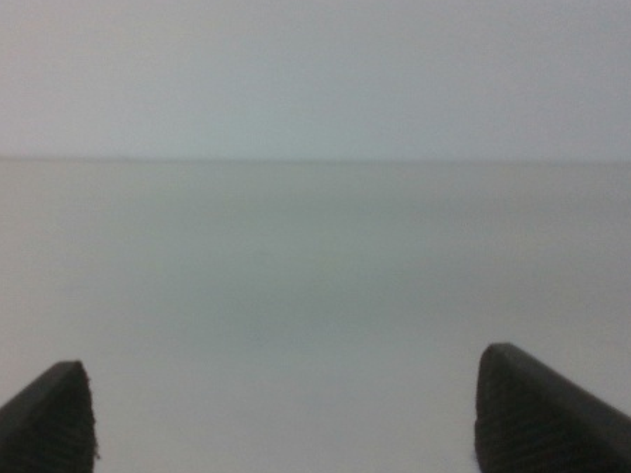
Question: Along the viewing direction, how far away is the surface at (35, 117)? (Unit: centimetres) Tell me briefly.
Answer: 55.5 centimetres.

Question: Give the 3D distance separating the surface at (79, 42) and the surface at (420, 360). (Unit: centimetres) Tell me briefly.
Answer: Around 37.4 centimetres.

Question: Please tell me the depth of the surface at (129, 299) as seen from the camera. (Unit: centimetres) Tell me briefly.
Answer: About 48.0 centimetres from the camera.

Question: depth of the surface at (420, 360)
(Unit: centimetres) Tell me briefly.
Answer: Around 46.9 centimetres.

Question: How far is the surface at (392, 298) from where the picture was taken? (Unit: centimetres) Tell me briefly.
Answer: Its depth is about 51.2 centimetres.

